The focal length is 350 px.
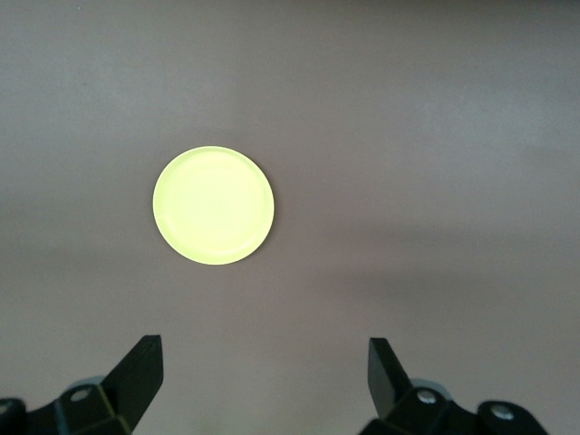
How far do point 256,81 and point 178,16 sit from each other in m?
0.14

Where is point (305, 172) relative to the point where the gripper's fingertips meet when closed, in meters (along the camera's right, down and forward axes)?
(0.032, -0.132, 0.389)

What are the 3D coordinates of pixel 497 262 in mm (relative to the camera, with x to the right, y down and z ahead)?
(352, 74, 595)

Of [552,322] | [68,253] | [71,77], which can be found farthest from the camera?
[552,322]

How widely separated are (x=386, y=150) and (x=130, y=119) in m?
0.40

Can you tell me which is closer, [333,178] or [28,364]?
[333,178]

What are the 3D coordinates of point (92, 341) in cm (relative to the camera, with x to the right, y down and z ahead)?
(-34.0, 20.9, 59.3)

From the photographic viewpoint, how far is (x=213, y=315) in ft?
1.95

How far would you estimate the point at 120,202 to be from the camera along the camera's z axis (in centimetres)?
54.9

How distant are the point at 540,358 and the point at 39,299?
880mm

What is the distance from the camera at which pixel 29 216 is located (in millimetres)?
547

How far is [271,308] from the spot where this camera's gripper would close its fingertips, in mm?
441

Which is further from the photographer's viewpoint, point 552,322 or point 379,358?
point 552,322

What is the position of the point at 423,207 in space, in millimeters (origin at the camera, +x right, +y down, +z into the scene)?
(214, -18, 571)

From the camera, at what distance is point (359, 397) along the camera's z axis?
0.64 metres

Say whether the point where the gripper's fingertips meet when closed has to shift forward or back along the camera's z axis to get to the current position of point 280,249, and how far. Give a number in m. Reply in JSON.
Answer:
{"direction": "forward", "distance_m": 0.411}

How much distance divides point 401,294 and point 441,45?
1.313 ft

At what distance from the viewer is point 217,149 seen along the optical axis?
0.53m

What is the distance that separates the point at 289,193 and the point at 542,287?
47.3 centimetres

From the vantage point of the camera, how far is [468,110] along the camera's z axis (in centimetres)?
54.4

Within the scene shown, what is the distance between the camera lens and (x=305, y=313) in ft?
1.96

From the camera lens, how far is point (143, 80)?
516mm

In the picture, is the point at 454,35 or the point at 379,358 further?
the point at 454,35

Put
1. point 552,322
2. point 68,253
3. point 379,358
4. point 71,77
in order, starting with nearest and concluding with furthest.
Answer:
point 379,358 → point 71,77 → point 68,253 → point 552,322

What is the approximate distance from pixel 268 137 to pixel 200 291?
0.904 ft

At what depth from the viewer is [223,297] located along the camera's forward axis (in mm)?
587

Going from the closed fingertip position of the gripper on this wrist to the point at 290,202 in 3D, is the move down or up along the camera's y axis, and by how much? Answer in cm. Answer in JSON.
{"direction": "up", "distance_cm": 8.6}
